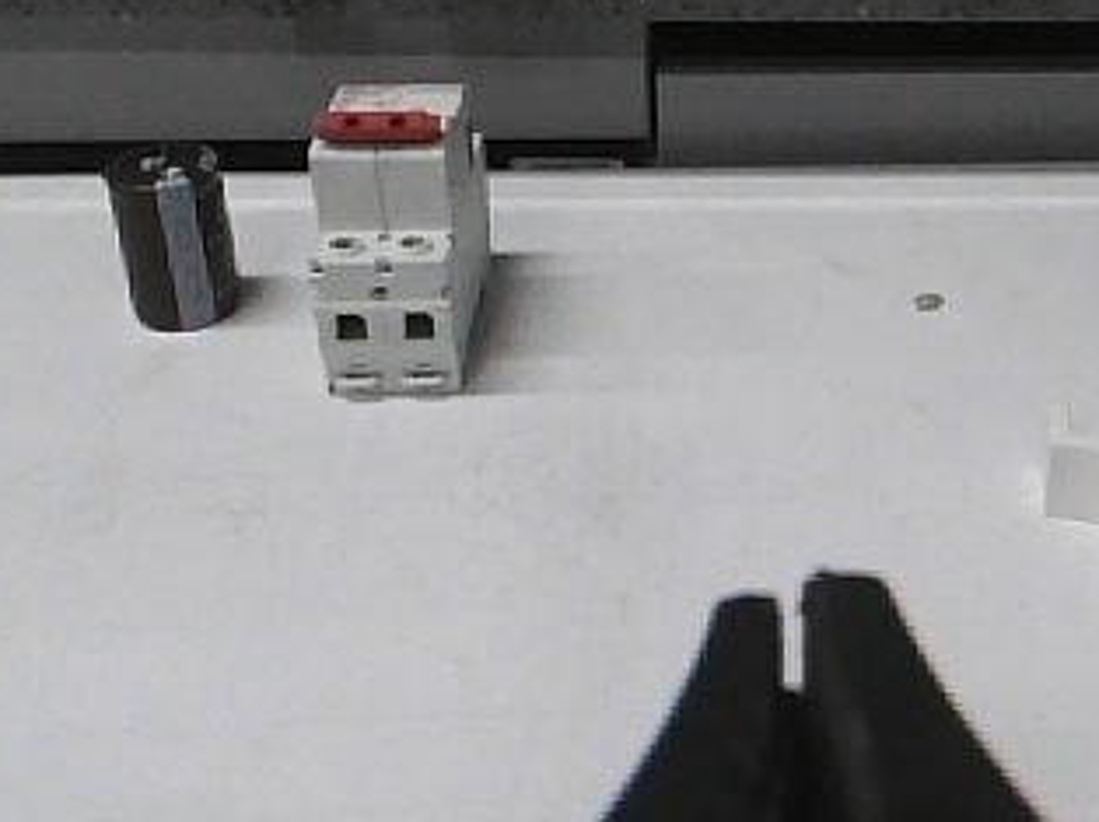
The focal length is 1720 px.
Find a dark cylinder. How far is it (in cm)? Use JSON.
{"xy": [169, 194], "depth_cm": 47.6}
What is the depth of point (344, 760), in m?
0.348
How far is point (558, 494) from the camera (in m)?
0.425
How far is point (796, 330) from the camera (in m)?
0.491
